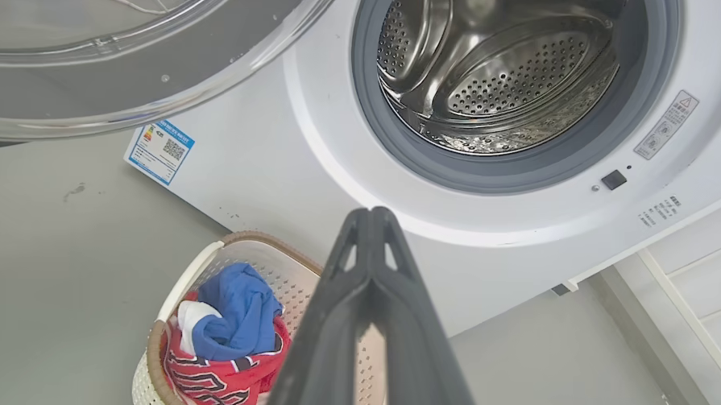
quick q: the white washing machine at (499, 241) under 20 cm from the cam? nope
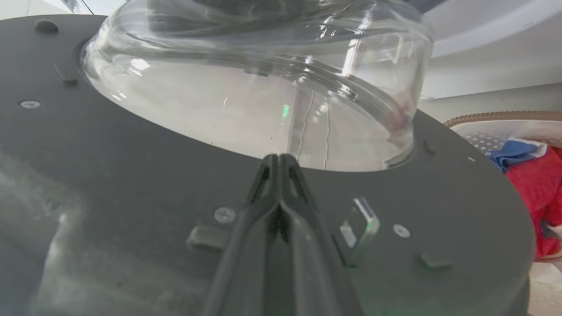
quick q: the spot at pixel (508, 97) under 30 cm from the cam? nope
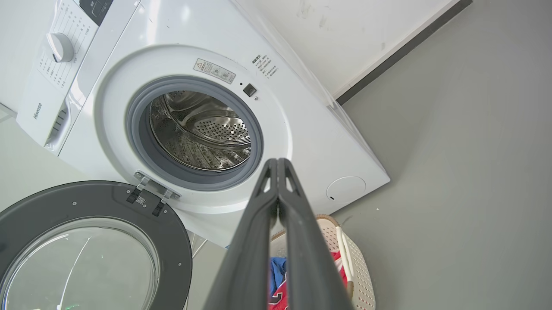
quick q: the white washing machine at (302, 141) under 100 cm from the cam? yep
